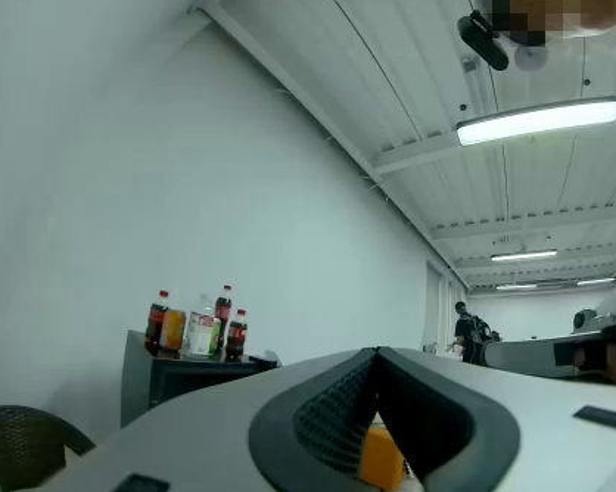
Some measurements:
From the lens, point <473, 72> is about 1.01m away.
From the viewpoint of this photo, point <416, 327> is 2.90m away.
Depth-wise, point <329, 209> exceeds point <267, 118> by 0.37m.
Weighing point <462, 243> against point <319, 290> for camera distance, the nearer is point <319, 290>.
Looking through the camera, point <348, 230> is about 2.04m away.
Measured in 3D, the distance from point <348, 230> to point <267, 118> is 1.16m.
